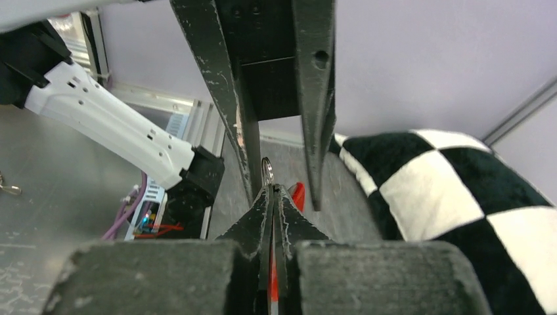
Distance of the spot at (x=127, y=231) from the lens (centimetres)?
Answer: The camera is 47.0 centimetres from the spot at (x=127, y=231).
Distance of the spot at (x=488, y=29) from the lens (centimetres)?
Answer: The camera is 57.6 centimetres from the spot at (x=488, y=29).
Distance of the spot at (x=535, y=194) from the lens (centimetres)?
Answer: The camera is 51.1 centimetres from the spot at (x=535, y=194).
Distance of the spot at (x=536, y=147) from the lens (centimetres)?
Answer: The camera is 68.6 centimetres from the spot at (x=536, y=147).
